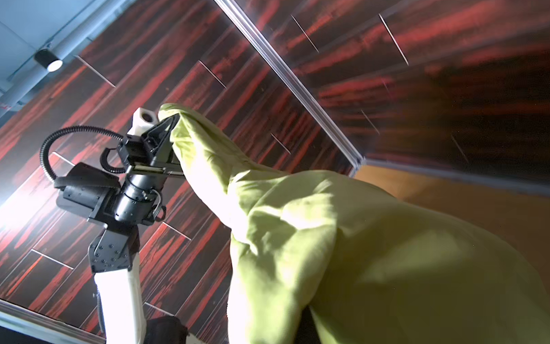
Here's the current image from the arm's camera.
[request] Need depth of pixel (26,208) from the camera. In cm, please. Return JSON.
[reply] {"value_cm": 64.3}
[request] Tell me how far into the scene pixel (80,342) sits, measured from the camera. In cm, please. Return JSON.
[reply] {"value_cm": 71.0}
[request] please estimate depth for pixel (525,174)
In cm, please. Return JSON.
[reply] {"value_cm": 50.4}
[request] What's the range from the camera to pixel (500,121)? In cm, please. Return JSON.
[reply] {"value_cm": 43.2}
